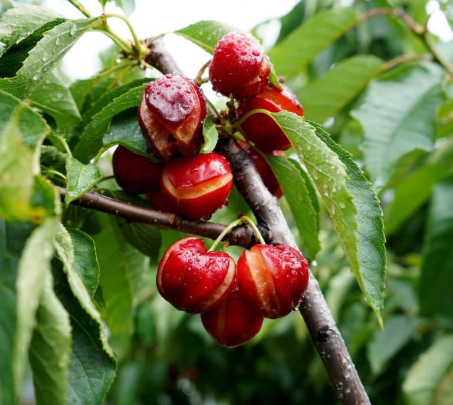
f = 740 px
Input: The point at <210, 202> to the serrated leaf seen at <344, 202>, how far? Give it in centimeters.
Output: About 4.6 centimeters
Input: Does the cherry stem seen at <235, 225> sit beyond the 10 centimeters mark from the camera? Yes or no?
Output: Yes
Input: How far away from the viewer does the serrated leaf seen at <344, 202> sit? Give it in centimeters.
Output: About 20.2 centimeters
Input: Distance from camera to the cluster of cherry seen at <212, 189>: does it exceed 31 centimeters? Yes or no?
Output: No
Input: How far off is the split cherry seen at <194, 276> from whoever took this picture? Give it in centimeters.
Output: About 22.1 centimeters
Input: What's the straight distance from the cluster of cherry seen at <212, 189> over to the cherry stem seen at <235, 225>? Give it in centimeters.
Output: About 1.5 centimeters
